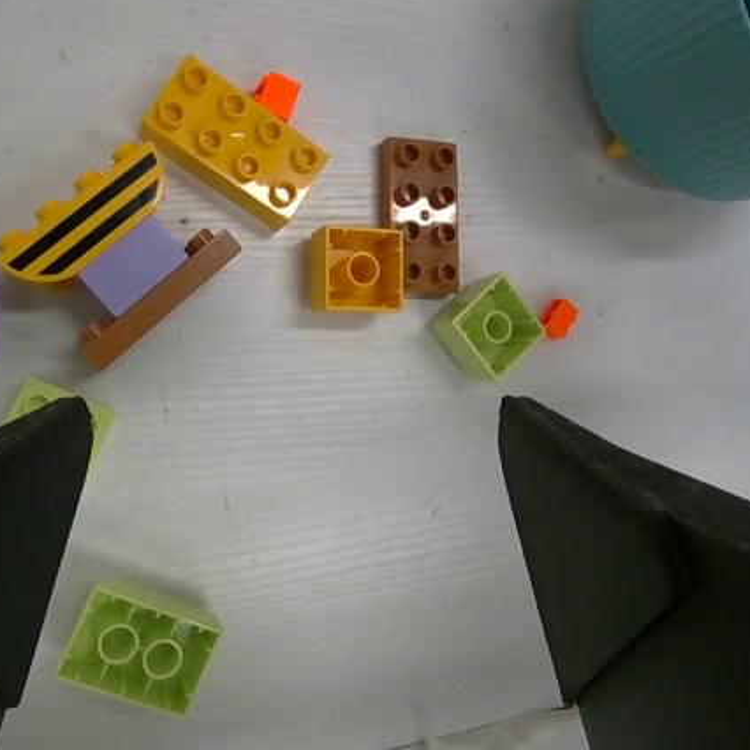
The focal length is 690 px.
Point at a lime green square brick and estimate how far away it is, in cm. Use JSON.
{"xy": [141, 645], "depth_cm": 23.3}
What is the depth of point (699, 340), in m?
0.338
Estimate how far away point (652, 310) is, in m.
0.330
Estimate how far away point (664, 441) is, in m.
0.328
